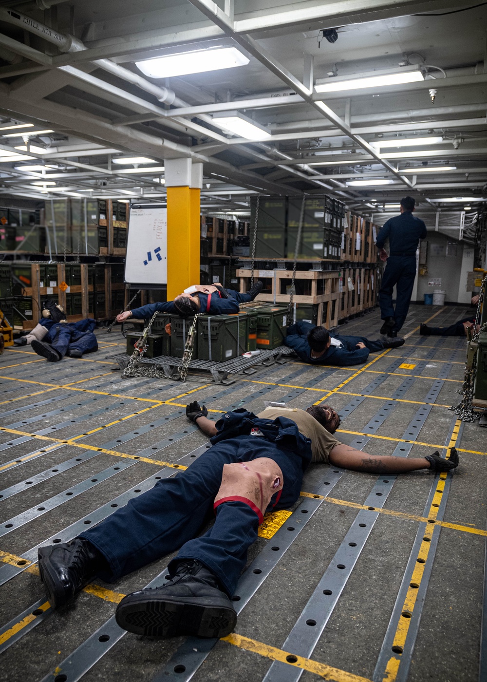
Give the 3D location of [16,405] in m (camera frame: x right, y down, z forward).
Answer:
(-2.76, 0.79, 5.97)

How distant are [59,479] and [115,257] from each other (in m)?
10.8

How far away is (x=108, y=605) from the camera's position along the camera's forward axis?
2.46m

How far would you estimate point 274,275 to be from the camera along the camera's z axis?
11148mm

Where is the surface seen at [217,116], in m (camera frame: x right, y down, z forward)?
(-0.42, -3.68, 8.05)

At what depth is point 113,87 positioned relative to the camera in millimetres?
6406

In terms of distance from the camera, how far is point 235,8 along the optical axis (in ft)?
16.7

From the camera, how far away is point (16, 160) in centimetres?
1188

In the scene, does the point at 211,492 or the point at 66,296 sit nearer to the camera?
the point at 211,492

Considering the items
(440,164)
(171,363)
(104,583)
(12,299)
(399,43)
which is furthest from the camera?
(440,164)

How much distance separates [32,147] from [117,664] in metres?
11.6

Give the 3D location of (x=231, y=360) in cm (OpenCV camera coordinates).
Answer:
(-20, 32, 804)

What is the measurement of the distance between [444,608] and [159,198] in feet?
68.5

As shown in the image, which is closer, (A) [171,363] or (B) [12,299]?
(A) [171,363]

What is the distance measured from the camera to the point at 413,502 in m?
3.64

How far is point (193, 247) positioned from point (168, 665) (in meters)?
8.76

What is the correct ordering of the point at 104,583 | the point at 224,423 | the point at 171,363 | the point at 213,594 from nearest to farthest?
the point at 213,594 < the point at 104,583 < the point at 224,423 < the point at 171,363

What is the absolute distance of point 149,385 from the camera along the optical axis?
23.2 feet

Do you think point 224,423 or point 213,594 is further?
point 224,423

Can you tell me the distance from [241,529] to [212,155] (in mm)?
9743

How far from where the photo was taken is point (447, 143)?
10.5 meters

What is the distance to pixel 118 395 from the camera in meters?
6.46

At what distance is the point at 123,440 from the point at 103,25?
477 centimetres
